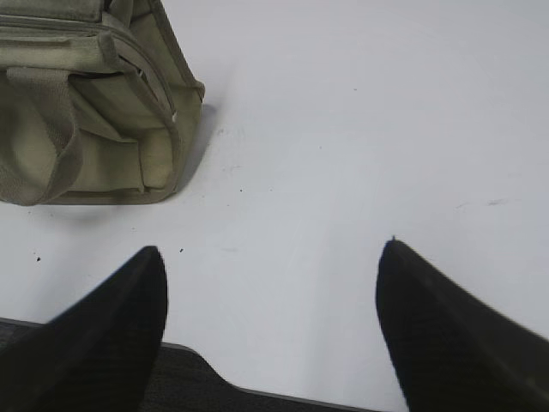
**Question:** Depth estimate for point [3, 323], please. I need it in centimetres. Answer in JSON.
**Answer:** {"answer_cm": 36.5}

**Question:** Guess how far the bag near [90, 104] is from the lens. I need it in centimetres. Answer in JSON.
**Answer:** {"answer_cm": 34.1}

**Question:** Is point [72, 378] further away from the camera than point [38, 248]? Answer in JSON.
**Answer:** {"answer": false}

